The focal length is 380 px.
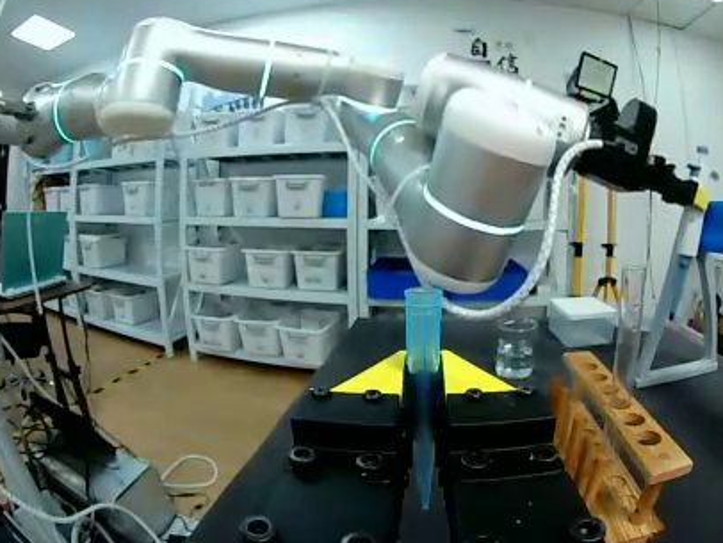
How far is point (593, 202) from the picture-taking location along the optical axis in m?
2.149

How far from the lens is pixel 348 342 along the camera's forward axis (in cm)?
72.2

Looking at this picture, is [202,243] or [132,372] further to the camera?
[202,243]

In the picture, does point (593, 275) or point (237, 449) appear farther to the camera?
point (593, 275)

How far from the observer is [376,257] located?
2492mm

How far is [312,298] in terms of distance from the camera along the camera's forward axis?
2.150 metres

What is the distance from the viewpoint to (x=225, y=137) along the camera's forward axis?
213.8 centimetres

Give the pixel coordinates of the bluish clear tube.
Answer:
(422, 326)

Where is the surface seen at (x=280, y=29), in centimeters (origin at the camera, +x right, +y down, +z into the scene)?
(-71.7, -184.3, 246.3)

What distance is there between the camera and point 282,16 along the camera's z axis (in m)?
2.445

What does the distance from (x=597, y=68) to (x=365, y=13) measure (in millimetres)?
1745

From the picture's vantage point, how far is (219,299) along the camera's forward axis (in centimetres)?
267.7

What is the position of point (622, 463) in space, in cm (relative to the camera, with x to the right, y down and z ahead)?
(22.5, 19.1, 25.2)

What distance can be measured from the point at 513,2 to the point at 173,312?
11.137 feet

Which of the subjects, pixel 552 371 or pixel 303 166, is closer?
pixel 552 371

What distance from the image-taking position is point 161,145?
2.223 m

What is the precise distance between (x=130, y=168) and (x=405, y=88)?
243.7 centimetres

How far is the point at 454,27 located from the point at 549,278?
189.5 centimetres
